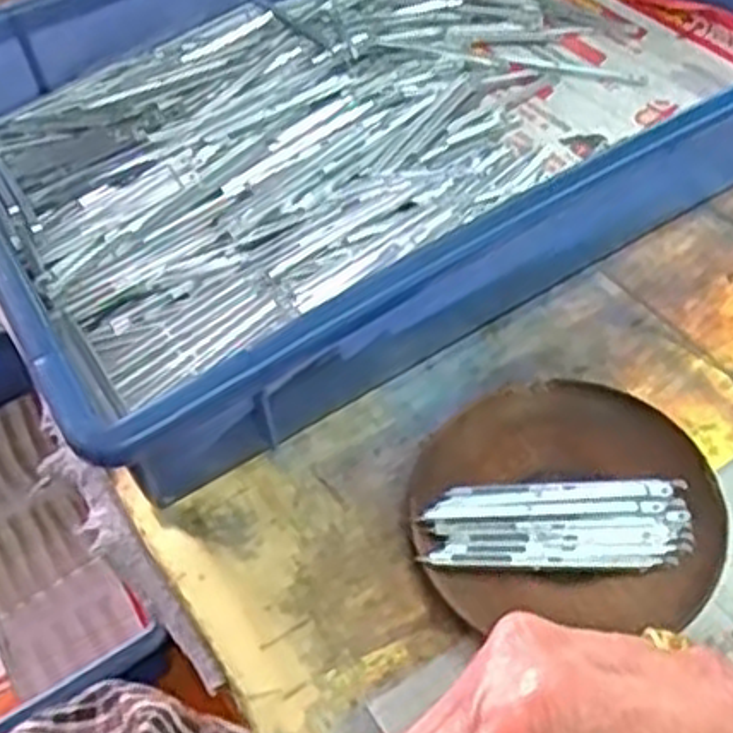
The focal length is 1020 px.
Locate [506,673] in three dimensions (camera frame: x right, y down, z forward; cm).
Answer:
(3.1, 6.7, 23.0)

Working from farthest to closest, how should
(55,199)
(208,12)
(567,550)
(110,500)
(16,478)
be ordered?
(16,478) > (208,12) > (55,199) > (110,500) > (567,550)

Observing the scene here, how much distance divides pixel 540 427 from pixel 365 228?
5.07 inches

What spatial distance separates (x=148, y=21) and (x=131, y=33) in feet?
0.038

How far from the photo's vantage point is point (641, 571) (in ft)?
1.246

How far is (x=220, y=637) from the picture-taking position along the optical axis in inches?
15.25

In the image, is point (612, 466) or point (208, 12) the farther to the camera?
point (208, 12)

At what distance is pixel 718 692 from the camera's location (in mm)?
218

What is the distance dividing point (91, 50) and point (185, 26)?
0.178 feet

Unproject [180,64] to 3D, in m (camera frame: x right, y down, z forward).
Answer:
(-0.102, -0.166, 0.548)

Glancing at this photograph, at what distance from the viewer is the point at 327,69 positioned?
53.7 cm

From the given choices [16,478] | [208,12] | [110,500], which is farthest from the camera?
[16,478]

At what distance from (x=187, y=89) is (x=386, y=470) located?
23.7 cm

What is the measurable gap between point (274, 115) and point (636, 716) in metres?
0.377

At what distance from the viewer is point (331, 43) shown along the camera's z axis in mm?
551

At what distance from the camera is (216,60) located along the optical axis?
54.5 cm

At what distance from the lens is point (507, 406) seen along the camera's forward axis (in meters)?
0.420

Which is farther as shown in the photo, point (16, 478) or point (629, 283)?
point (16, 478)

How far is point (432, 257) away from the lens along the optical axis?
0.395 metres

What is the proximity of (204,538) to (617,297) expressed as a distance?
0.703 ft

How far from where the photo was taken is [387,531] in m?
0.411

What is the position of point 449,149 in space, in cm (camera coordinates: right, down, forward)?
(4.3, -11.2, 51.4)

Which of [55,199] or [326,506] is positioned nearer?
[326,506]
